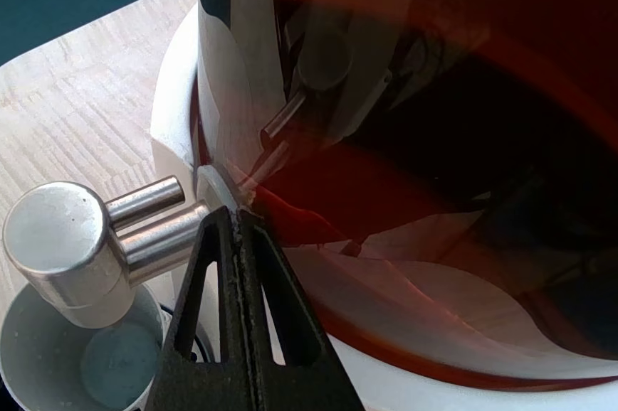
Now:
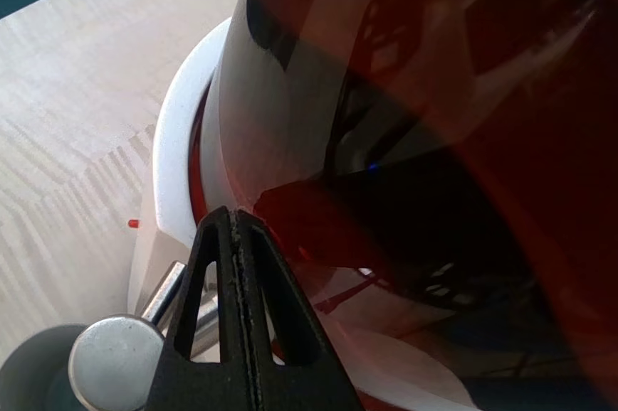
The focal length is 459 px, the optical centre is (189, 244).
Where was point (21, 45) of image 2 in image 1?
[113, 41]
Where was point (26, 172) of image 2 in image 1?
[101, 152]
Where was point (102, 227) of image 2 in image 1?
hidden
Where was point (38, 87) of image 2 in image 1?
[123, 78]
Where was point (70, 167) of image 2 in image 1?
[142, 150]
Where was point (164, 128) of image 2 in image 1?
[179, 47]
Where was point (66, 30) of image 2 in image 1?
[155, 28]
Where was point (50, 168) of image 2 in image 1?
[123, 150]
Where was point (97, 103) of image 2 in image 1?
hidden
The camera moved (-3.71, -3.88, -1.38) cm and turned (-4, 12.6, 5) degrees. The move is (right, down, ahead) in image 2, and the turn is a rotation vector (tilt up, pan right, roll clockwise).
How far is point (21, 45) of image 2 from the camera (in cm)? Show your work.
Same point in image 1: (113, 41)
Lens distortion: small
Without the rotation = (113, 41) rotated by (4, -12.6, -5) degrees = (-23, -2)
Parallax in y = -2 - 45 = -47 px
Pixels from centre = -2 - 244 = -246 px
Depth = (focal length * move down - pixels from centre * move ahead) / parallax = (459 * (-3.88) - (-246) * (-1.38)) / (-47) = (-1780.92 - 339.48) / (-47) = -2120.4 / (-47) = 45.1 cm
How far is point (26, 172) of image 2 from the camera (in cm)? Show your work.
Same point in image 1: (101, 152)
Lens distortion: small
Without the rotation = (101, 152) rotated by (4, -12.6, -5) degrees = (-23, 123)
Parallax in x = -23 - 26 = -49 px
Pixels from centre = -23 - 189 = -212 px
Depth = (focal length * move right - pixels from centre * move ahead) / parallax = (459 * (-3.71) - (-212) * (-1.38)) / (-49) = (-1702.89 - 292.56) / (-49) = -1995.45 / (-49) = 40.7 cm
